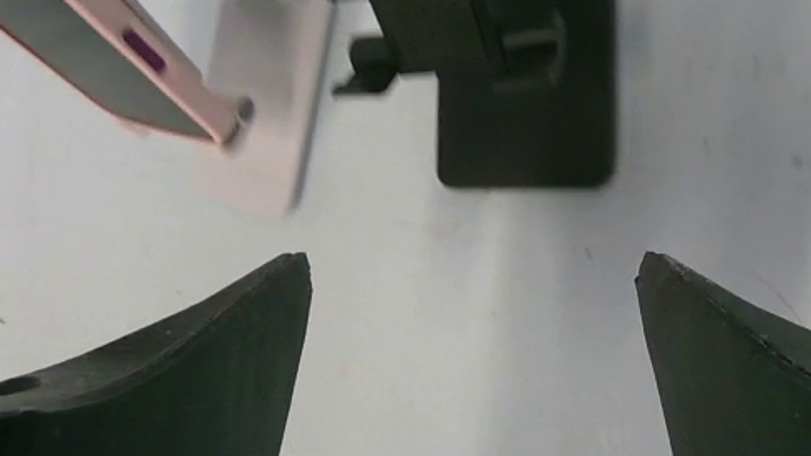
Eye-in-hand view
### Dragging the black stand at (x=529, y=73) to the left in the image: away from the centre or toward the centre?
toward the centre

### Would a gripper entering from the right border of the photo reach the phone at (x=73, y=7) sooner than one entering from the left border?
no

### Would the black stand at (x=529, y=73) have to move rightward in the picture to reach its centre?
no

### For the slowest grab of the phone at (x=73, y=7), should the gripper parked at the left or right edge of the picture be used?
right

